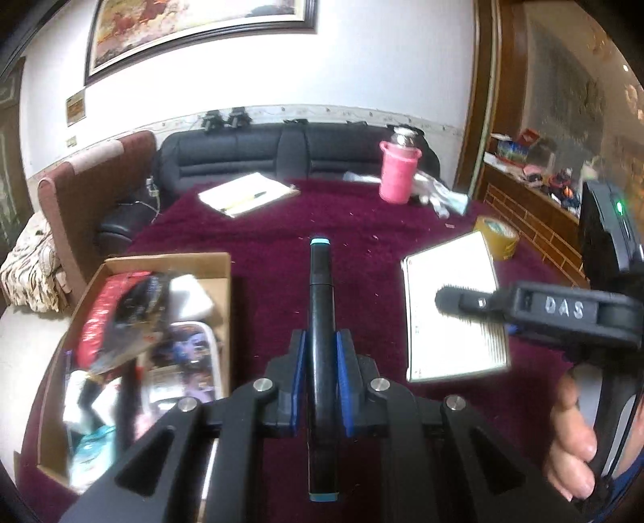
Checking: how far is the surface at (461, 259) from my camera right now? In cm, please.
About 16.1 cm
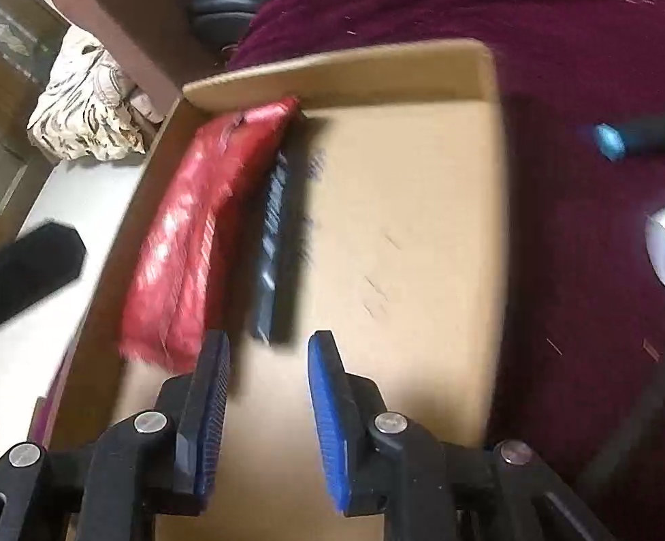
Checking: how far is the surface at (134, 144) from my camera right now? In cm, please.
About 149.7 cm
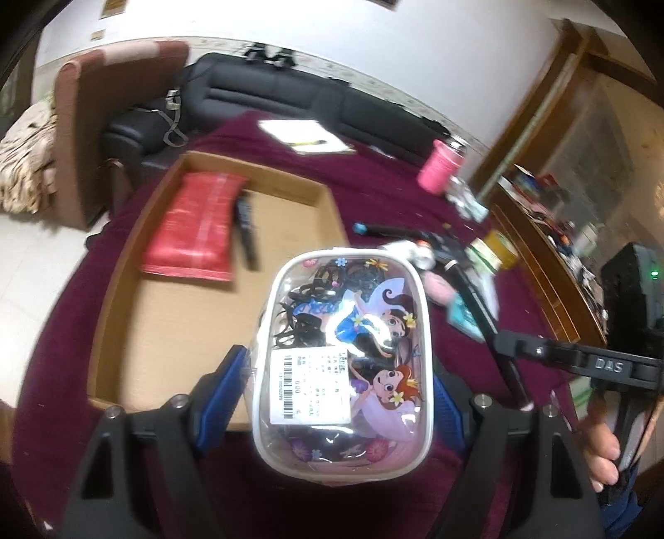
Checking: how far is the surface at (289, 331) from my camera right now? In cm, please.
About 10.2 cm
